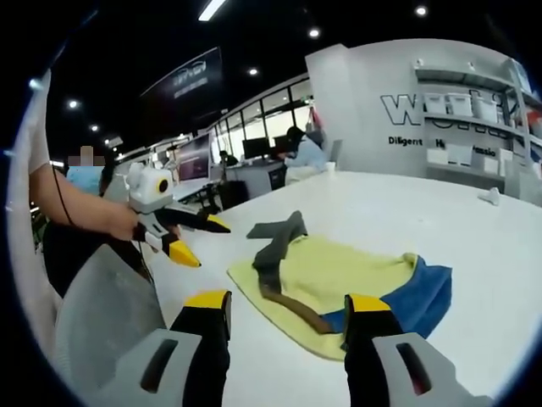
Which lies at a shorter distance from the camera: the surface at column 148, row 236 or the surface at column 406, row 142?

The surface at column 148, row 236

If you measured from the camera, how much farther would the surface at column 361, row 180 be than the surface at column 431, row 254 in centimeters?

62 centimeters

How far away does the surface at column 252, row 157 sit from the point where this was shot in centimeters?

302 centimeters

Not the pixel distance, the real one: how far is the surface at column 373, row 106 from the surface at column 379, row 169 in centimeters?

96 centimeters

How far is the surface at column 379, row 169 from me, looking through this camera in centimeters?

235 centimeters

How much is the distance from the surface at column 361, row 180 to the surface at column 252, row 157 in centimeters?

245 centimeters

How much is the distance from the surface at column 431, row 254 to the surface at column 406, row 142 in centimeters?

245 centimeters

